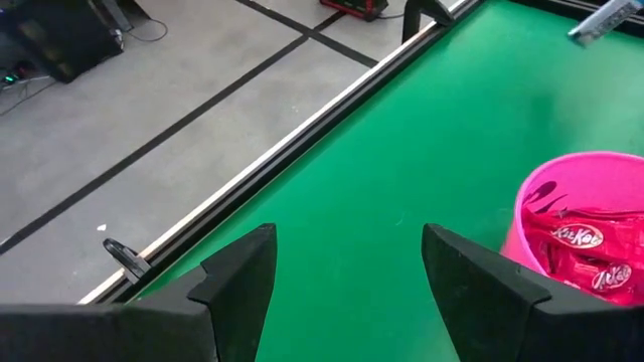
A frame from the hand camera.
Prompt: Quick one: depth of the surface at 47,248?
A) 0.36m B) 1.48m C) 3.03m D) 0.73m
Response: B) 1.48m

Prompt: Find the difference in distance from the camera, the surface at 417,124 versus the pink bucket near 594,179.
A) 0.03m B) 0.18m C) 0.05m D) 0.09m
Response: B) 0.18m

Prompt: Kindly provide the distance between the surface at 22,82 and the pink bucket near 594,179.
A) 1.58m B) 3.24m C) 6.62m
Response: B) 3.24m

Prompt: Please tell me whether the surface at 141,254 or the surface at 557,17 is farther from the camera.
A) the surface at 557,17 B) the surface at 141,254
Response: A) the surface at 557,17

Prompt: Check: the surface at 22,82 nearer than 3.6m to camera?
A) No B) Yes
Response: B) Yes

